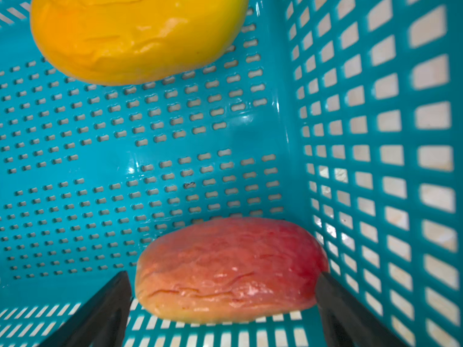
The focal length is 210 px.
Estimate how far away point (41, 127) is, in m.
0.16
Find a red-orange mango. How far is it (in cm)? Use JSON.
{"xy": [229, 266], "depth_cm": 10.7}
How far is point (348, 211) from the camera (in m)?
0.11
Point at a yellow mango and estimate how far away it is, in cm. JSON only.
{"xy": [136, 35], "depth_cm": 9.5}
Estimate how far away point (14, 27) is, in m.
0.15
